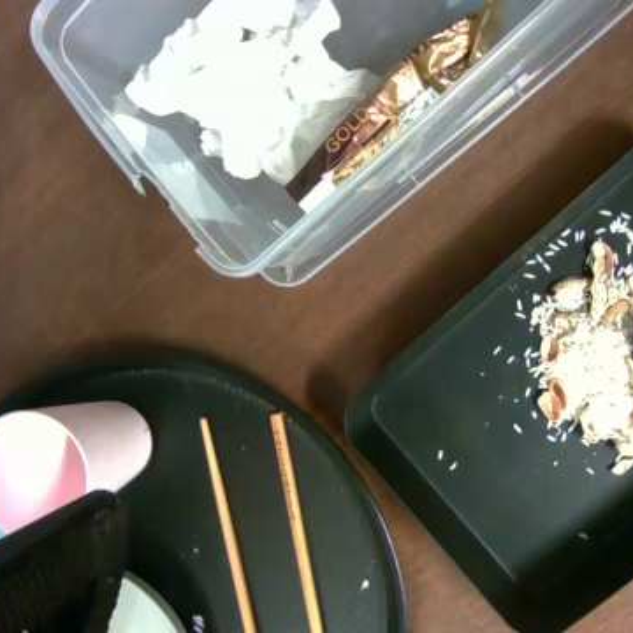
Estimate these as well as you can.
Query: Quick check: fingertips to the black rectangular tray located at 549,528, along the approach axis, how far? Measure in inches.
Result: approximately 8.2in
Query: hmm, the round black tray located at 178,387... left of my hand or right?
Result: left
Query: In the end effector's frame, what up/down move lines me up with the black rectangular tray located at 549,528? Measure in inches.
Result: 8.2in down
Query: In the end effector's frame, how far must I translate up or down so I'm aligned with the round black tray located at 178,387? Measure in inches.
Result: 5.6in down
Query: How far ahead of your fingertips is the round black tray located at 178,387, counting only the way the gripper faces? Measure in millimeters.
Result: approximately 269mm
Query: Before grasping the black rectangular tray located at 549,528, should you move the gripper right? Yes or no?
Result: yes
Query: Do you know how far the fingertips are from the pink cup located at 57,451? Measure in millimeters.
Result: approximately 335mm
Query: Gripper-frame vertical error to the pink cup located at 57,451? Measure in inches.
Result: 6.0in down
